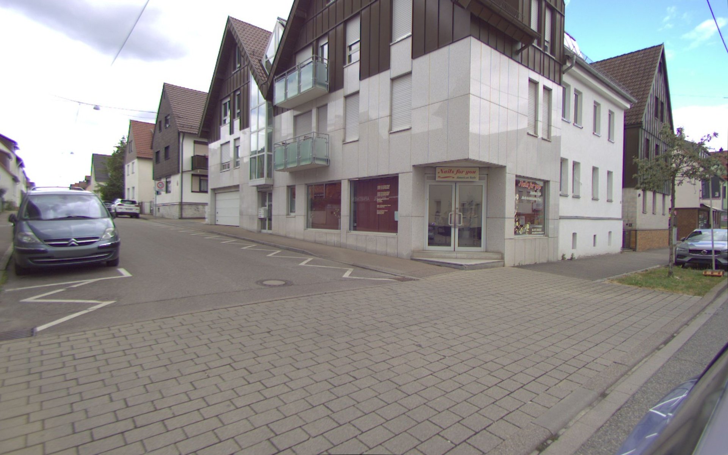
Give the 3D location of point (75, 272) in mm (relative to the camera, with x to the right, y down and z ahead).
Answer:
(-5981, 1000, 7931)

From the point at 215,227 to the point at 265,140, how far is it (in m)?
6.49

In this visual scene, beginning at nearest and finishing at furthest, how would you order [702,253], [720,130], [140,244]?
[720,130] → [140,244] → [702,253]

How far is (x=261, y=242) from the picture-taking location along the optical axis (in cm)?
1528

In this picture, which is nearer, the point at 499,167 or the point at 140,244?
the point at 499,167

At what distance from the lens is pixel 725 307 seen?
708cm

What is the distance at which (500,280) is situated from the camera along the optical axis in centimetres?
878

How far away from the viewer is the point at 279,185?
1810 centimetres

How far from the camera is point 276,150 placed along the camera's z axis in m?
16.7

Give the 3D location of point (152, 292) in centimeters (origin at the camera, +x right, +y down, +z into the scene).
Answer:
(-351, 113, 639)

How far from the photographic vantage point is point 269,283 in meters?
7.42

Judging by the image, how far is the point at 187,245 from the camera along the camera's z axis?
12966mm

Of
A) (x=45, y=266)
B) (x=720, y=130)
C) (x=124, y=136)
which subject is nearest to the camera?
(x=45, y=266)

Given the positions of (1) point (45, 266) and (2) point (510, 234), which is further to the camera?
(2) point (510, 234)

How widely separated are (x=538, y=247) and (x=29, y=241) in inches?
535

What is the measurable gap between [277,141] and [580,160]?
1337 cm

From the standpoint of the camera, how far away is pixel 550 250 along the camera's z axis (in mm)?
13219

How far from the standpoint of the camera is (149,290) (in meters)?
6.54

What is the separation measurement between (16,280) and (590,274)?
524 inches

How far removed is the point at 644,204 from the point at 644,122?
4.31 m

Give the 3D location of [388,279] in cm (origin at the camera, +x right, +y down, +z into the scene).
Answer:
(66, 122, 847)

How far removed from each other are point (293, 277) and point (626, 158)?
70.1 ft

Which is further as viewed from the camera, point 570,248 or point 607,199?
point 607,199
